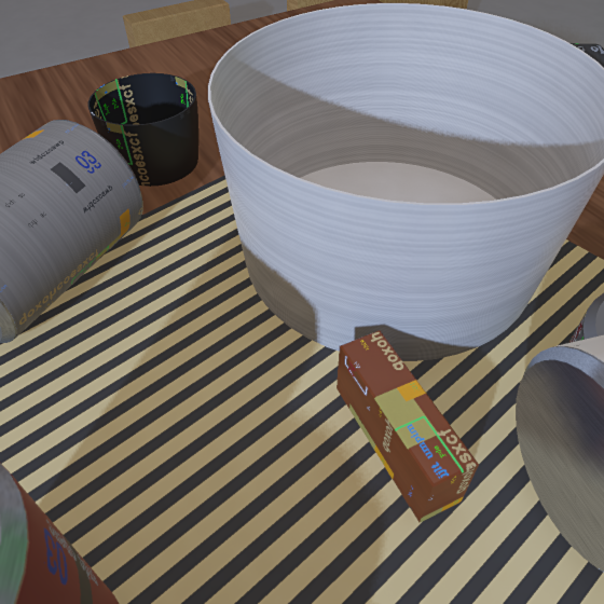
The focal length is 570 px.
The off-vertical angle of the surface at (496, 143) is 5°.
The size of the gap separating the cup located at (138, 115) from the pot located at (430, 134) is 0.058 m.
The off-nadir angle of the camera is 43°.
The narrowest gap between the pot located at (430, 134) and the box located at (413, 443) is 0.006 m.
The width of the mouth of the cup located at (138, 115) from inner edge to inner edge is 0.069 m.
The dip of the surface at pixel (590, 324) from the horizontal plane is 44°.
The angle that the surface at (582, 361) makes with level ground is 53°.
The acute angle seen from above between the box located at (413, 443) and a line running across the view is 65°.
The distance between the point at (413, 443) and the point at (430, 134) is 0.240 m.
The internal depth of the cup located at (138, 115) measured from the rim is 0.044 m.
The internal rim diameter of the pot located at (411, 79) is 0.191 m.
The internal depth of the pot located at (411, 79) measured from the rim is 0.103 m.
